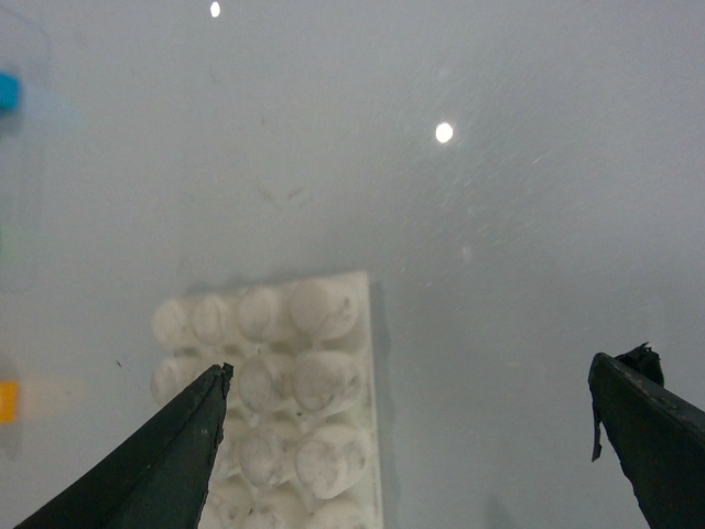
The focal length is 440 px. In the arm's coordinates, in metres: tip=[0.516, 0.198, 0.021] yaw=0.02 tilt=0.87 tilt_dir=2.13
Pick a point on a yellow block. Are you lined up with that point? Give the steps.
Yellow block: at (8, 388)
Spot straight below the gripper: (492, 363)
Error right in the picture ≈ -0.385 m
Error up in the picture ≈ -0.030 m
Picture right, in the arm's axes = (cos(yaw), sin(yaw)) = (cos(0.02), sin(0.02)) = (1.000, 0.020)
Picture up, in the arm's axes = (-sin(yaw), cos(yaw)) = (-0.020, 1.000)
Move = error right × picture right + error up × picture up = -0.385 × (1.000, 0.020) + (-0.030) × (-0.020, 1.000) = (-0.384, -0.038) m
Target = tip + move = (0.516, 0.198) + (-0.384, -0.038) = (0.132, 0.160) m
Length of the move = √((-0.384)² + (-0.038)²) = 0.386 m
Lined up (within 0.02 m)? 0.386 ≥ 0.02, so no
